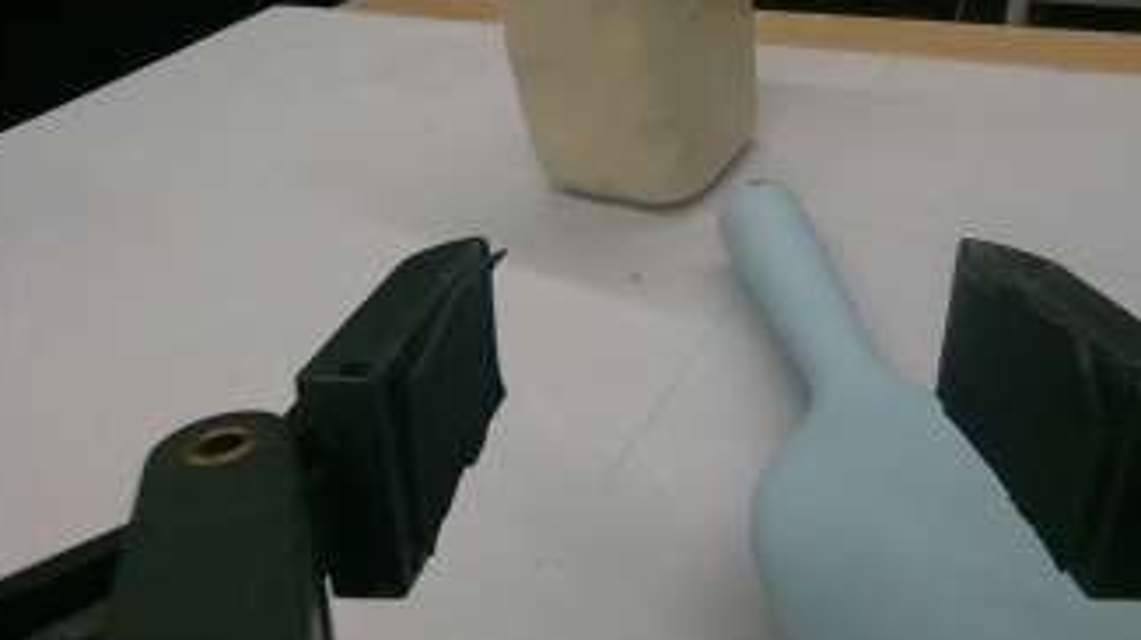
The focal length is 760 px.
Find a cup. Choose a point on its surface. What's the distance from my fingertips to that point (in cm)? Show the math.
Where the fingertips would meet: at (720, 316), depth ≈ 11.2 cm
Cup: at (628, 36), depth ≈ 25.5 cm
Ahead = object depth - fingertip depth = 25.5 - 11.2 = 14.3 cm
Right of the fingertips ≈ -2.0 cm
Down from the fingertips ≈ -8.5 cm
Distance = √(ahead² + right² + down²) = √(14.3² + (-2.0)² + (-8.5)²) = 16.8 cm
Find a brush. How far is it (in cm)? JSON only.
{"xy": [866, 501], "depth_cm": 15.8}
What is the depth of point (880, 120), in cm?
34.2
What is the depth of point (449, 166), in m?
0.362
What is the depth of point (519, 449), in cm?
22.1
